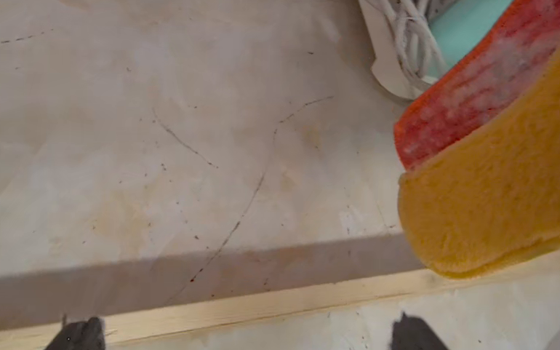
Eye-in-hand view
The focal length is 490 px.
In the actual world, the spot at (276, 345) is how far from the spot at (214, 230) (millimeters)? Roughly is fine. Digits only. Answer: 77
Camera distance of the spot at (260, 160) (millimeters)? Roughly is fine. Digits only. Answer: 381
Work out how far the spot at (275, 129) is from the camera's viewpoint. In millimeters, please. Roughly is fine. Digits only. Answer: 399
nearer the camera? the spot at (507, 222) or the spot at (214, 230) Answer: spot at (507, 222)
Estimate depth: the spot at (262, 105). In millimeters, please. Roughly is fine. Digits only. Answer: 402
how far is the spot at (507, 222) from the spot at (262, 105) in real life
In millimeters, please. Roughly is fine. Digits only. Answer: 240
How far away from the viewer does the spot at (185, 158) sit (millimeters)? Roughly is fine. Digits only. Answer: 351
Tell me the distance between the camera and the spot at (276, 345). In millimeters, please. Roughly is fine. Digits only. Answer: 336
